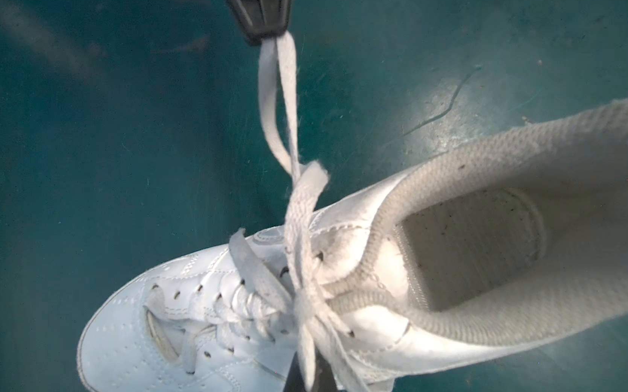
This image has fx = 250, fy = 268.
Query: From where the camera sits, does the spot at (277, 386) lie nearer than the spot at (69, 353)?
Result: yes
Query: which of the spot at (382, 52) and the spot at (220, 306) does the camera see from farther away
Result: spot at (382, 52)
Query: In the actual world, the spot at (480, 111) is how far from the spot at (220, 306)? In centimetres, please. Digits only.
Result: 20.4
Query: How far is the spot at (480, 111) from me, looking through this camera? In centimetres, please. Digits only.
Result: 18.4
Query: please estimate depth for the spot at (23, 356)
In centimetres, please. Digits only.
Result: 20.3
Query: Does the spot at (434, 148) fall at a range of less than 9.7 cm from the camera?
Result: no
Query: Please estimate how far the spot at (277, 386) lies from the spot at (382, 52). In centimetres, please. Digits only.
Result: 22.1
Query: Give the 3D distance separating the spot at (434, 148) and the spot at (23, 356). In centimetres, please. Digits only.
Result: 36.7
